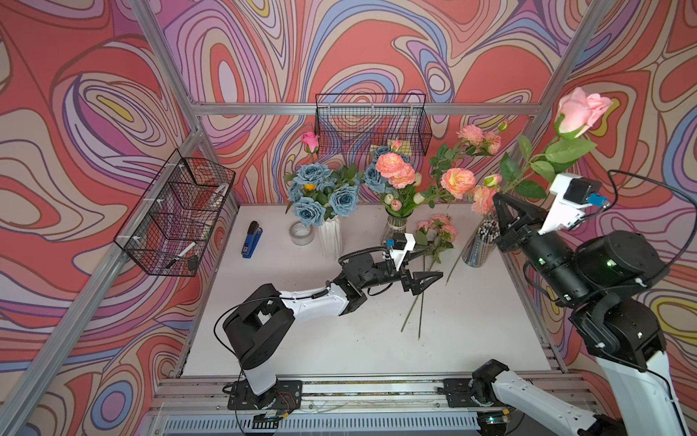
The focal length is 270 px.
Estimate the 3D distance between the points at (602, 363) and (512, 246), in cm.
19.2
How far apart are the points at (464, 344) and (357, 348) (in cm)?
34.3
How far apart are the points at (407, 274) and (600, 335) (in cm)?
33.7
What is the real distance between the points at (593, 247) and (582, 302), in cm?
10.0
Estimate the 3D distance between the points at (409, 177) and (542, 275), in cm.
43.1
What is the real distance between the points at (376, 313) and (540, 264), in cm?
57.7
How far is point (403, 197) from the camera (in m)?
0.821
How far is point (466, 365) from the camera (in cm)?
80.5
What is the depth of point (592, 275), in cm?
34.4
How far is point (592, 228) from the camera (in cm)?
73.3
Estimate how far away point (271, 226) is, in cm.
113.2
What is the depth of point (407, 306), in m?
0.920
